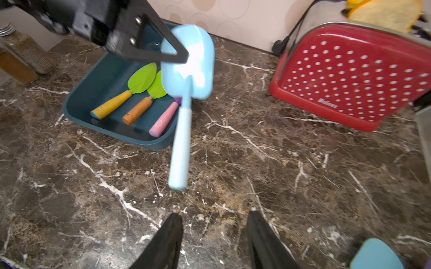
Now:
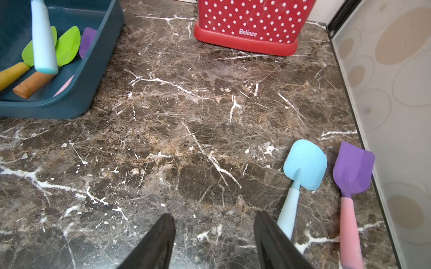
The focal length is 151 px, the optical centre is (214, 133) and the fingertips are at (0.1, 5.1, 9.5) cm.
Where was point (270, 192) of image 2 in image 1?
out of view
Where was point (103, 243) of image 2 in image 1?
out of view
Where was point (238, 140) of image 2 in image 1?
[301, 214]
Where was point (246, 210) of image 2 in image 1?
out of view
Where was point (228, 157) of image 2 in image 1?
[289, 230]
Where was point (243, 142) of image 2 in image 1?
[306, 218]
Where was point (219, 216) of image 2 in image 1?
out of view
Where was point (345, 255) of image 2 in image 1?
out of view
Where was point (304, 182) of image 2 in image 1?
out of view
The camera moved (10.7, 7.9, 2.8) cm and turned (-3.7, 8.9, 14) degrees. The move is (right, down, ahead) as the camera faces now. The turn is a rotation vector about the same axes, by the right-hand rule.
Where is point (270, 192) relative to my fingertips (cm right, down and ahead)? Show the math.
In image 1: out of view, so can't triangulate
Depth by eye ≈ 28.0 cm
Right of the camera ≈ 10.4 cm
Down from the camera ≈ 10.1 cm
Offset = (right, down, depth) − fingertips = (10.4, 10.1, 28.0) − (0.1, 5.1, 9.5) = (10.3, 5.0, 18.5) cm
Would the fingertips close on that exact spot? no
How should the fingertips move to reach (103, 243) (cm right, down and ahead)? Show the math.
In image 1: out of view, so can't triangulate
Depth by eye ≈ 23.2 cm
Right of the camera ≈ -17.2 cm
Down from the camera ≈ 15.8 cm
Offset = (right, down, depth) − fingertips = (-17.2, 15.8, 23.2) − (0.1, 5.1, 9.5) = (-17.3, 10.7, 13.7) cm
Would the fingertips close on that exact spot? no
